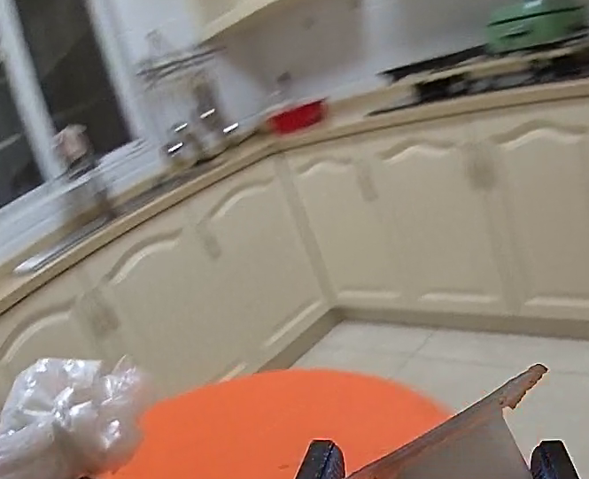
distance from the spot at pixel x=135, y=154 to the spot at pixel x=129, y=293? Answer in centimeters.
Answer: Roughly 85.4 cm.
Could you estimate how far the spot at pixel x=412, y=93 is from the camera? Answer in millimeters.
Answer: Approximately 1852 mm.
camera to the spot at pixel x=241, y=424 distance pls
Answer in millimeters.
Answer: That's 496 mm.
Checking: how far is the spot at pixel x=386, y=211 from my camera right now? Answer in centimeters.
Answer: The camera is 178.0 cm from the spot at pixel x=386, y=211.
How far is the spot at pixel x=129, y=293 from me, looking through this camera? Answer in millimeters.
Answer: I'd estimate 1625 mm.
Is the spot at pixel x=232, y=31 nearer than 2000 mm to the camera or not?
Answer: no
